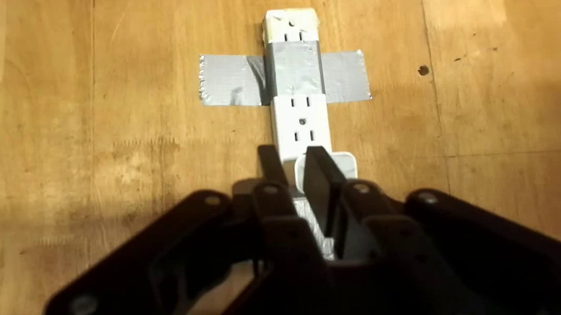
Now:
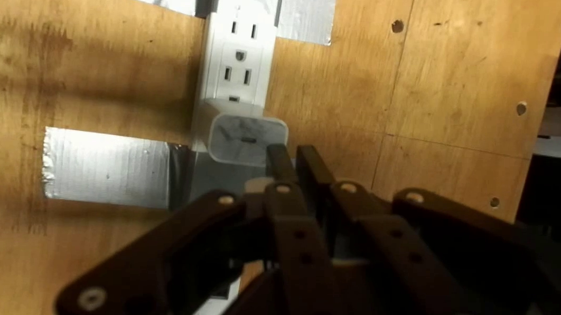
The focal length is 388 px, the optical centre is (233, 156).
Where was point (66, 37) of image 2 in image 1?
[175, 143]
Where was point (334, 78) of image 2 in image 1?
[383, 122]
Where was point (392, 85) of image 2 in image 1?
[436, 116]
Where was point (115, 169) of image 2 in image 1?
hidden
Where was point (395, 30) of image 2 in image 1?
[422, 73]
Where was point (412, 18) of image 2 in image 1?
[434, 61]
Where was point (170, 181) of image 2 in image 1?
hidden
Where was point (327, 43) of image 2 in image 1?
[369, 97]
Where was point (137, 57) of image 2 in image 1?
[226, 144]
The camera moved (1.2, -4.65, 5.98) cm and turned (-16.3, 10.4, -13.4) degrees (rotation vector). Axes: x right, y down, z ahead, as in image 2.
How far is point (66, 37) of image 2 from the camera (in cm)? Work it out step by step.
In image 1: (175, 143)
Lens distortion: small
Corrected for the turn = (175, 143) rotated by (16.3, -10.4, 13.4) degrees = (114, 2)
Shift in x = 114 - 66 = 48 px
Pixels from centre = 114 - 233 = -119 px
Depth = (focal length * move right - pixels from centre * move ahead) / shift = (388 * 1.2 - (-119) * 5.98) / 48 = (465.6 - (-711.62)) / 48 = 1177.22 / 48 = 24.5 cm
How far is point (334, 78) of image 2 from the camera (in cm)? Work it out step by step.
In image 1: (383, 122)
Lens distortion: small
Corrected for the turn = (383, 122) rotated by (16.3, -10.4, 13.4) degrees = (329, 39)
Shift in y = 39 - 78 = -39 px
Pixels from centre = 39 - 156 = -117 px
Depth = (focal length * move down - pixels from centre * move ahead) / shift = (388 * (-4.65) - (-117) * 5.98) / (-39) = (-1804.2 - (-699.66)) / (-39) = -1104.54 / (-39) = 28.3 cm
